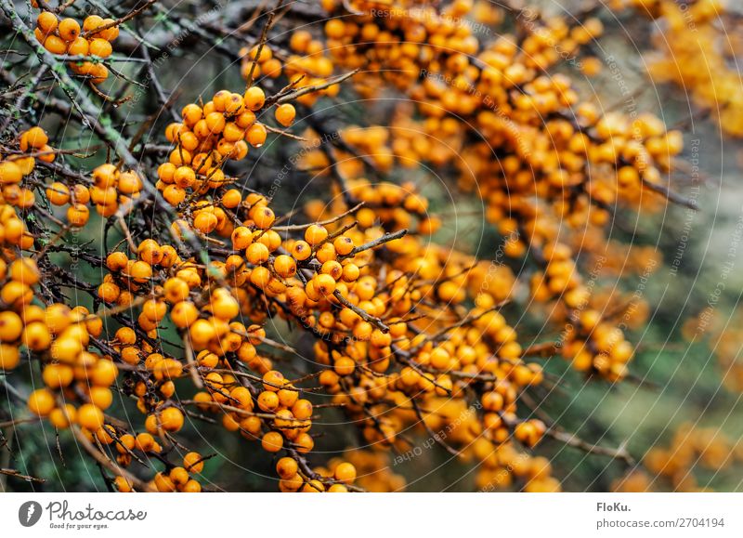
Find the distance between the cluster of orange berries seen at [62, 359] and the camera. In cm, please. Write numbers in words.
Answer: twenty centimetres
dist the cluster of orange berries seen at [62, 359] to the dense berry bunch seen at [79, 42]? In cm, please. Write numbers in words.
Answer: eleven centimetres
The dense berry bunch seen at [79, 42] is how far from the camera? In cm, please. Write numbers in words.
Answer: twenty-four centimetres
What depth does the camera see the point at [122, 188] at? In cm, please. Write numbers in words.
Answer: twenty-two centimetres
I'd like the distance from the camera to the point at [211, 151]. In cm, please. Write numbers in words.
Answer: twenty-four centimetres
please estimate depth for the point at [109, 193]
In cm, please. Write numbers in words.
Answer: twenty-two centimetres
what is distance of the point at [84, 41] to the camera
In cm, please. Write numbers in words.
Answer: twenty-four centimetres
